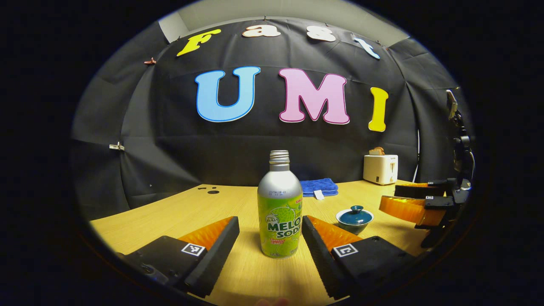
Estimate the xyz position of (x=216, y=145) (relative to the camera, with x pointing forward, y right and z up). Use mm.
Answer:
(534, -225, 50)

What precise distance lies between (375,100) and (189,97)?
942 millimetres

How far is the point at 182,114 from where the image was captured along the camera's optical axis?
503mm

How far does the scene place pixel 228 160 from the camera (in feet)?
1.792

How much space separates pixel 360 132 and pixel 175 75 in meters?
1.003

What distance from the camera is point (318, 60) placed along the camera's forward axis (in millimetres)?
476

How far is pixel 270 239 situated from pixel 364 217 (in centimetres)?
17.4

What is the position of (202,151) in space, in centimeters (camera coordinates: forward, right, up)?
(53.7, -29.6, 2.1)

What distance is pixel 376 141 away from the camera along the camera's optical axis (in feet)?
1.798

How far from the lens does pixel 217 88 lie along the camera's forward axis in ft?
1.606

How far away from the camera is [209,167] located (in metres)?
0.550

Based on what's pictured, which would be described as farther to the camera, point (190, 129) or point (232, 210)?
point (190, 129)

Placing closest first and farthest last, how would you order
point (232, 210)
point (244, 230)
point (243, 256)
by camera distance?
1. point (243, 256)
2. point (244, 230)
3. point (232, 210)

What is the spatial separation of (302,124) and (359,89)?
1.327 feet

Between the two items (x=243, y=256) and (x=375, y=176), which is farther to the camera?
(x=375, y=176)

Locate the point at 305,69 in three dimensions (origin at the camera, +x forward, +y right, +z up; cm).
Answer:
(48.6, 15.8, 44.4)

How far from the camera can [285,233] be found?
0.497ft

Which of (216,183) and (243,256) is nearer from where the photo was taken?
(243,256)

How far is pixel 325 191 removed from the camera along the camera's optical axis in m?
0.445

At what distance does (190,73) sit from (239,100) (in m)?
0.345

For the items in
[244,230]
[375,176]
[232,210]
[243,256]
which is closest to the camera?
[243,256]

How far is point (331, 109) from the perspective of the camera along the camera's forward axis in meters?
0.516

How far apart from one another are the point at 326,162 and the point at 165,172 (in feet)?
2.515
